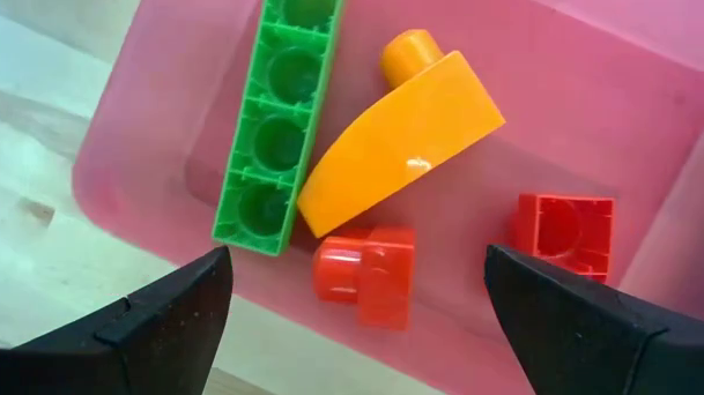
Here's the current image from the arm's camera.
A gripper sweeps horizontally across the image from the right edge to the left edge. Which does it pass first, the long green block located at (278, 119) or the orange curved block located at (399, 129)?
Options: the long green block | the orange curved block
the orange curved block
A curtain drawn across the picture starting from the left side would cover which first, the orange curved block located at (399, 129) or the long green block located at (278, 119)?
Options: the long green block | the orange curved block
the long green block
